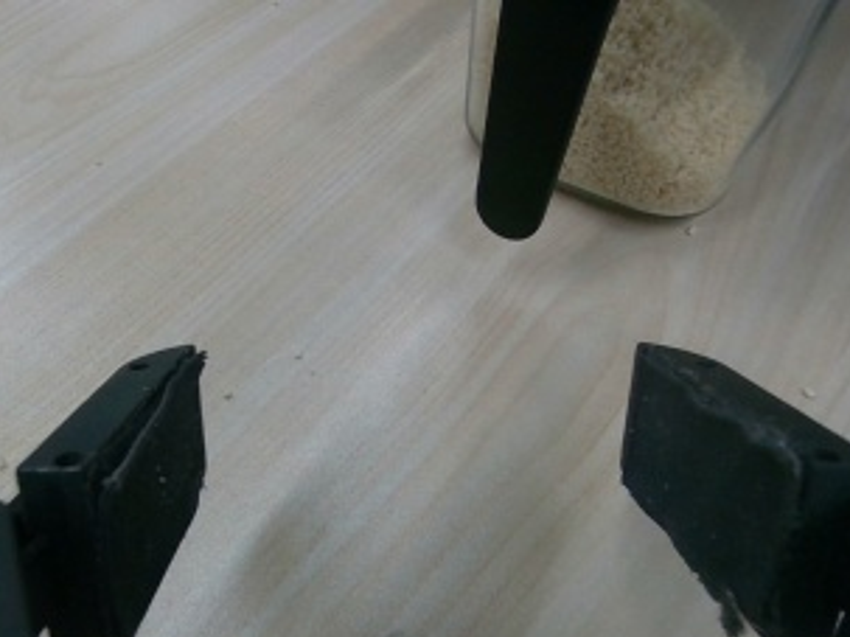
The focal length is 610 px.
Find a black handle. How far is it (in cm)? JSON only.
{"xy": [551, 35], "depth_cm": 10.1}
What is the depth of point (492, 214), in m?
0.134
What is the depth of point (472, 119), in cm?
17.6
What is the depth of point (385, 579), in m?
0.117
